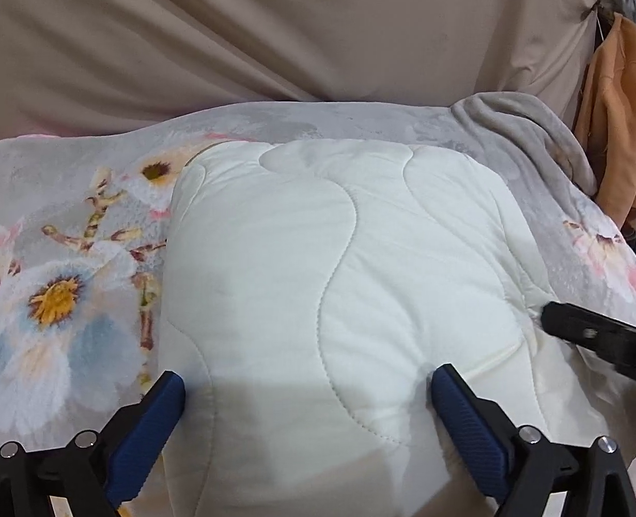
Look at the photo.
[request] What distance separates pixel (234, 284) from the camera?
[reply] 12.2 centimeters
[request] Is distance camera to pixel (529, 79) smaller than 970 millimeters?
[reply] Yes
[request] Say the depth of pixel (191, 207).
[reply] 16.3 centimeters
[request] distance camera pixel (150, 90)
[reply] 36.3 centimeters
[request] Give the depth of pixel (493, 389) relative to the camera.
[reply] 11.1 centimeters
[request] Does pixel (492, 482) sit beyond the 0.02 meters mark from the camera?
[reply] Yes
